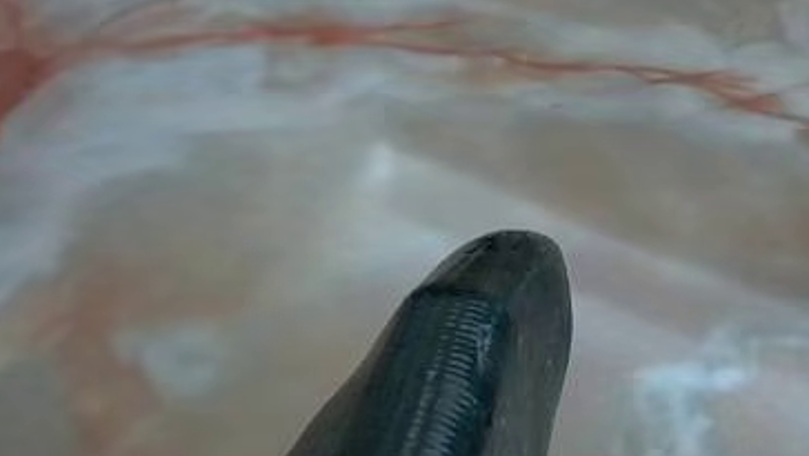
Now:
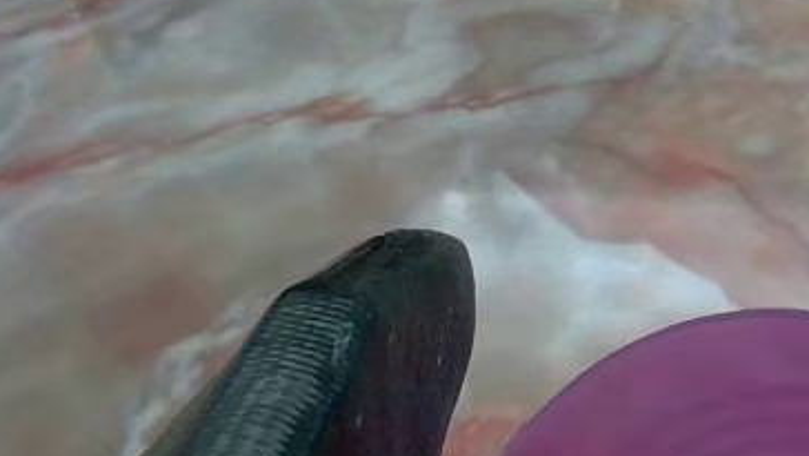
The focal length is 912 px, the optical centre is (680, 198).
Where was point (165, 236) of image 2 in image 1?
[570, 193]
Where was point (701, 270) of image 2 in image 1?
out of view
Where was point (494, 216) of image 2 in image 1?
out of view
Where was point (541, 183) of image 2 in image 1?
out of view
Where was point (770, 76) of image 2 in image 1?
out of view
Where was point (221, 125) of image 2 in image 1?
[589, 62]
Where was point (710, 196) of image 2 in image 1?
out of view
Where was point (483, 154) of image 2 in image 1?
out of view
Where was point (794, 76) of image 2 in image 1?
out of view
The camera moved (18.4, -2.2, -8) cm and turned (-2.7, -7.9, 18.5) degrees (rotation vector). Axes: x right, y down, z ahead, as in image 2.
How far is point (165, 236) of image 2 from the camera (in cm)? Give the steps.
Match in image 1: (570, 193)
Lens distortion: small
With the camera's turn undone = (570, 193) rotated by (2.7, 7.9, -18.5) degrees = (691, 166)
Disparity in x = 691 − 165 = 526 px
Pixels from centre = 691 − 680 = 11 px
Depth = (focal length × move right − pixels from centre × move ahead) / disparity = (912 × 18.4 − 11 × (-8)) / 526 = (16780.8 − (-88)) / 526 = 16868.8 / 526 = 32.1 cm
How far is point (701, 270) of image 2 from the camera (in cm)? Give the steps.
Match in image 1: out of view, so can't triangulate
Depth by eye ≈ 27.1 cm
